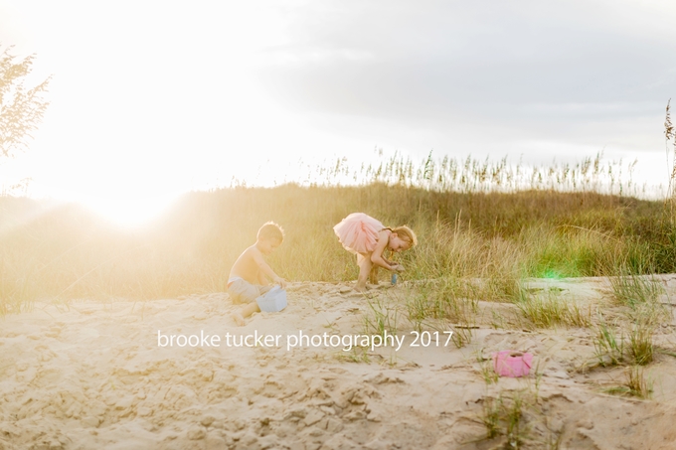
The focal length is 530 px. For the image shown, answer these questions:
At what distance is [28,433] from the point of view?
2.89 metres

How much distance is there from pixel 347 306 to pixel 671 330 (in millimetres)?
2608

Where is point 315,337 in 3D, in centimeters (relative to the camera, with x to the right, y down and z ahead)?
(-18, 88, 419)

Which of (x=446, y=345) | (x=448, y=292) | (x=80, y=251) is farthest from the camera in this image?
(x=80, y=251)

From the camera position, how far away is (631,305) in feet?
15.4

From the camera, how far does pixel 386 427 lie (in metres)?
2.63

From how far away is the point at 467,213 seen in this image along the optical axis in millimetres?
10531

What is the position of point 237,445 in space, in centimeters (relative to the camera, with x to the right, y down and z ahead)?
(-49, 108, 261)

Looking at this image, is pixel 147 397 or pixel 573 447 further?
pixel 147 397

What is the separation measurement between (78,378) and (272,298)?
1.79 m

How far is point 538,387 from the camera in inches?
112

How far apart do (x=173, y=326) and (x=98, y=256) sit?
148 inches

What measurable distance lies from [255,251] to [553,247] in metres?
4.20

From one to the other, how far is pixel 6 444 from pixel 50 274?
4155 mm

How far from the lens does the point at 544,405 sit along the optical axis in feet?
8.89

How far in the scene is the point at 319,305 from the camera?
5.08 metres

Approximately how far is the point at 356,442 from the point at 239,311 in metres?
2.54

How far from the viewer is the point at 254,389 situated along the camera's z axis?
3172 millimetres

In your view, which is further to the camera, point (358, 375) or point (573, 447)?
point (358, 375)

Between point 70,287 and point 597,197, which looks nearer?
point 70,287

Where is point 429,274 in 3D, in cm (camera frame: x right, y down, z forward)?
(105, 57, 607)

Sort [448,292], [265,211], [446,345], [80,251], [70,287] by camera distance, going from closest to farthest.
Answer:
[446,345] < [448,292] < [70,287] < [80,251] < [265,211]

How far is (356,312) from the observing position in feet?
15.5
